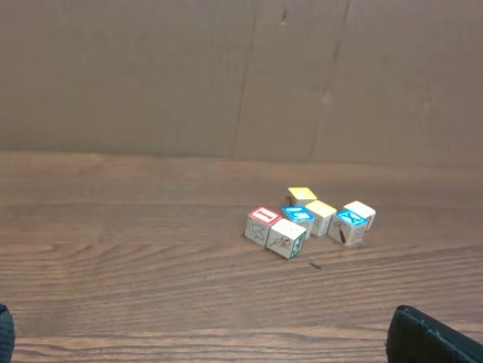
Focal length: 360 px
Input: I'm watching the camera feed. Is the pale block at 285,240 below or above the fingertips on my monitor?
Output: Above
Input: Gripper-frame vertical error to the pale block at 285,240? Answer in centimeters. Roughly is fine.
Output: Down: 14 cm
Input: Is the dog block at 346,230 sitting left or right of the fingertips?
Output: Right
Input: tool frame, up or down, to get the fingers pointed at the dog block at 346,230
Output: Down
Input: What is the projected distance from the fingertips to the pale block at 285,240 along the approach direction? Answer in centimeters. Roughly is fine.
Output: 26 cm
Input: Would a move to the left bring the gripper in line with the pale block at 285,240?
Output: No
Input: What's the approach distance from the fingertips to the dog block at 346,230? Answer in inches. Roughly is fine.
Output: 12 in
